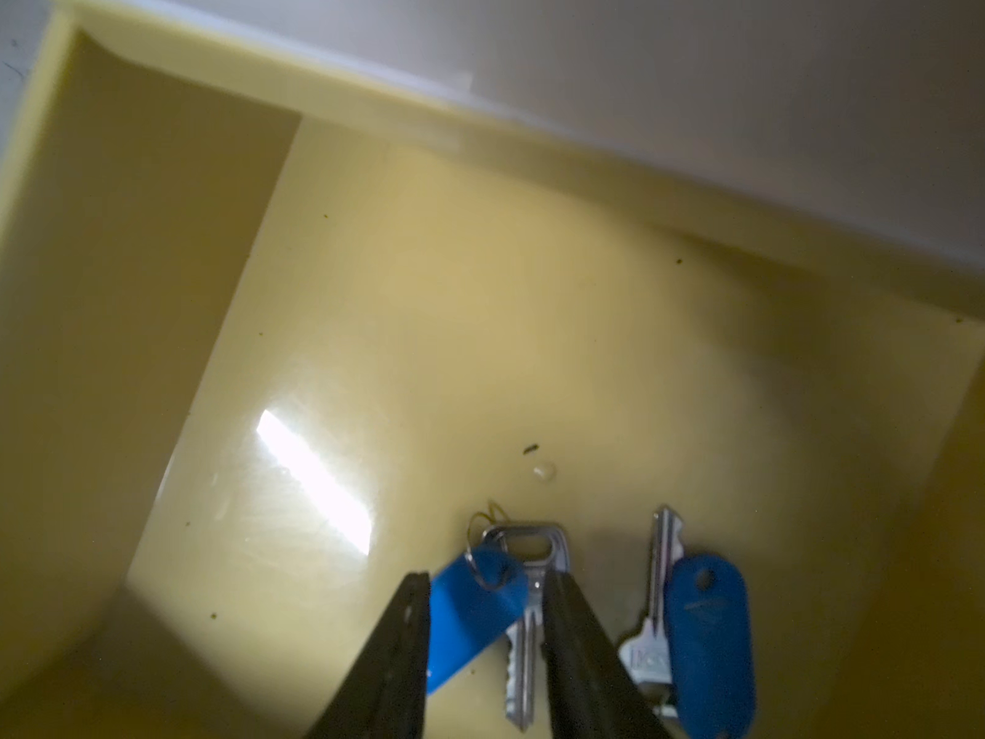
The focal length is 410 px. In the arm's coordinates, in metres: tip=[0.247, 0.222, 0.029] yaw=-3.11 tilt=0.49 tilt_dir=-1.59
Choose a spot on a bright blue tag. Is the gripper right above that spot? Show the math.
Bright blue tag: pixel (473, 602)
Spot straight below the gripper: (475, 568)
Error right in the picture: about -0.001 m
Error up in the picture: about -0.008 m
Picture right, in the arm's axes = (cos(yaw), sin(yaw)) = (cos(-3.11), sin(-3.11)) = (-1.000, -0.032)
Picture up, in the arm's axes = (-sin(yaw), cos(yaw)) = (0.032, -1.000)
Move = error right * picture right + error up * picture up = -0.001 * (-1.000, -0.032) + (-0.008) * (0.032, -1.000) = (0.001, 0.008) m
Target = tip + move = (0.247, 0.222) + (0.001, 0.008) = (0.248, 0.230) m
Distance to move = sqrt(0.001^2 + 0.008^2) = 0.008 m
Lined up (within 0.02 m)? 0.008 < 0.02, so yes
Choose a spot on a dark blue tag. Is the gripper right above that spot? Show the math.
Dark blue tag: pixel (710, 640)
Spot straight below the gripper: (475, 568)
Error right in the picture: about 0.062 m
Error up in the picture: about -0.019 m
Picture right, in the arm's axes = (cos(yaw), sin(yaw)) = (cos(-3.11), sin(-3.11)) = (-1.000, -0.032)
Picture up, in the arm's axes = (-sin(yaw), cos(yaw)) = (0.032, -1.000)
Move = error right * picture right + error up * picture up = 0.062 * (-1.000, -0.032) + (-0.019) * (0.032, -1.000) = (-0.063, 0.017) m
Target = tip + move = (0.247, 0.222) + (-0.063, 0.017) = (0.184, 0.239) m
Distance to move = sqrt((-0.063)^2 + 0.017^2) = 0.065 m
Lined up (within 0.02 m)? 0.065 >= 0.02, so no
